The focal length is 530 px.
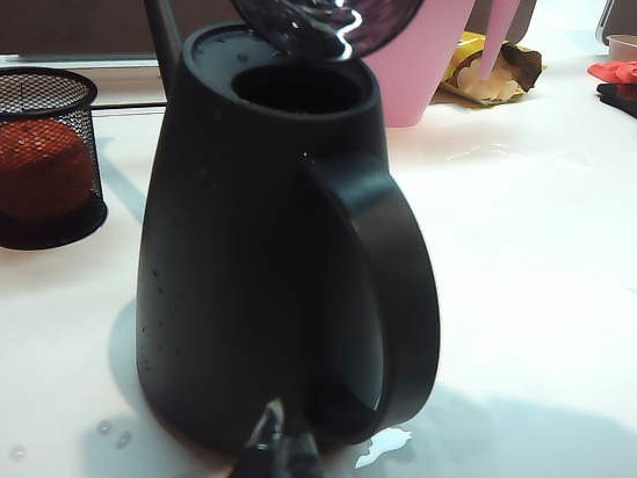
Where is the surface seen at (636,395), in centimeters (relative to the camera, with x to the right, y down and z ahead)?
(19.0, 9.3, 31.4)

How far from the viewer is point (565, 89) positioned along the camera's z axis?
81.5 centimetres

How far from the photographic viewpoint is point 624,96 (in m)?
0.78

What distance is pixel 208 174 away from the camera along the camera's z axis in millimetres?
194

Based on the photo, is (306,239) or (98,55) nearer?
(306,239)

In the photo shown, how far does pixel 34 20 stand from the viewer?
608mm

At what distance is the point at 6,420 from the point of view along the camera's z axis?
0.859 feet

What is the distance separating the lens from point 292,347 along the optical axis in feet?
0.71

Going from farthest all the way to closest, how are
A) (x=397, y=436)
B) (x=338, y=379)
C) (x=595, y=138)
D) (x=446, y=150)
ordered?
(x=595, y=138) → (x=446, y=150) → (x=397, y=436) → (x=338, y=379)

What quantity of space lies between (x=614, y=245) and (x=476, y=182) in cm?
13.6

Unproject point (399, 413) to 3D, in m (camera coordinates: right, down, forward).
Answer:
(0.028, 0.061, 0.184)

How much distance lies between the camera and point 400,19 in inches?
7.80

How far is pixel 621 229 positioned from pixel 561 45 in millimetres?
739

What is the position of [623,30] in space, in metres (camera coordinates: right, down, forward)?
(0.616, -0.421, 1.042)

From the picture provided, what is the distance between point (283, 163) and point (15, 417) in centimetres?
19.3

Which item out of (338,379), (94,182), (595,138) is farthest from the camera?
(595,138)

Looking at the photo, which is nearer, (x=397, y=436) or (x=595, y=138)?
(x=397, y=436)

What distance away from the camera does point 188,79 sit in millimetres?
196

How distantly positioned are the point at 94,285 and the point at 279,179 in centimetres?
21.2

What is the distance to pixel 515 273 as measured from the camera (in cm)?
40.3

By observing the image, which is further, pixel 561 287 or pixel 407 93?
pixel 407 93

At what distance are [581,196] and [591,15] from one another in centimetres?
114.2

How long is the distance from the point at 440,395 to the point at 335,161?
0.17m
